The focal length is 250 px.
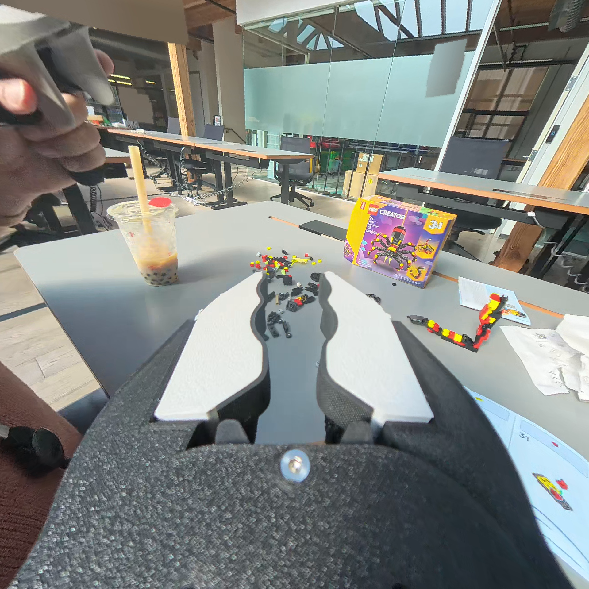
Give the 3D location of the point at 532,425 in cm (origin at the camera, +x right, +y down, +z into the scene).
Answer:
(24.2, 13.3, 25.1)

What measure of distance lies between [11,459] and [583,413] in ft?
1.72

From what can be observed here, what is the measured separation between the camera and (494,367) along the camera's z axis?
334 millimetres

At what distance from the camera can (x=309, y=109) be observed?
162.87 inches

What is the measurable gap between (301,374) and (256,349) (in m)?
0.23

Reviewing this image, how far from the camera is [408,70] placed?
3.15 m

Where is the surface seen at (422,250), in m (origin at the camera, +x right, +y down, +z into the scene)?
(0.242, -0.084, 0.466)

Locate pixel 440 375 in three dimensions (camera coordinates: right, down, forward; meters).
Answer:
(0.043, 0.024, 0.073)

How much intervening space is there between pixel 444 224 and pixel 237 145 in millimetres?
3282

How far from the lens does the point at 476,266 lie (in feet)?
2.00

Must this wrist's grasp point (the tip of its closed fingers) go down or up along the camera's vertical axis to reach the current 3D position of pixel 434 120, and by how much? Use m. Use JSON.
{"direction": "up", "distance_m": 2.225}

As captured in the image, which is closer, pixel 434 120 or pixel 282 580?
pixel 282 580

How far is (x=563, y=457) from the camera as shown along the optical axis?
22.7 cm

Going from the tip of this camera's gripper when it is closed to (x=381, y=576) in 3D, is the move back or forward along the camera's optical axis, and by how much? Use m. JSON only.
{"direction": "back", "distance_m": 0.106}

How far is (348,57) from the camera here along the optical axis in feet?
11.56

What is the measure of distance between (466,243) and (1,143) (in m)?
3.55

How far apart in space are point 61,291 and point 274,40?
18.247 feet

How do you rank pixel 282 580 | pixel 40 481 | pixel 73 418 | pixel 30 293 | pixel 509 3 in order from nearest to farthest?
pixel 282 580 < pixel 40 481 < pixel 73 418 < pixel 30 293 < pixel 509 3

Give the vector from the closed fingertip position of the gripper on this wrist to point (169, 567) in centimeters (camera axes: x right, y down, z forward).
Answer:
(-1.8, 5.2, -10.6)

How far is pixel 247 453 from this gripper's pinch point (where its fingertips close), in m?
0.10

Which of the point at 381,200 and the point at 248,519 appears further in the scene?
the point at 381,200

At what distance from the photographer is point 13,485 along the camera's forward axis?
0.483 ft

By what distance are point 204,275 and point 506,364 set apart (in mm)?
503

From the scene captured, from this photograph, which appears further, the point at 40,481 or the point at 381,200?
the point at 381,200

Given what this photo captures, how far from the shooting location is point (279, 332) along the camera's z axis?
35.8 centimetres

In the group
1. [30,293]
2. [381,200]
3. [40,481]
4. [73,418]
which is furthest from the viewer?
[30,293]

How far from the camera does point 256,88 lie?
459.8 centimetres
